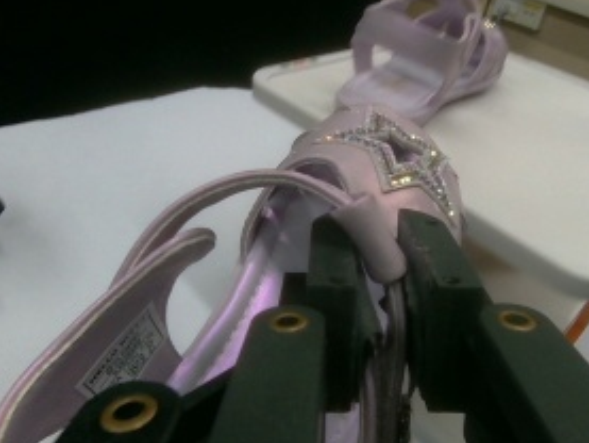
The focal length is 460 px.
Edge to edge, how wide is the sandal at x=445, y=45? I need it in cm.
In reality, the sandal at x=445, y=45 is 8.8 cm wide.

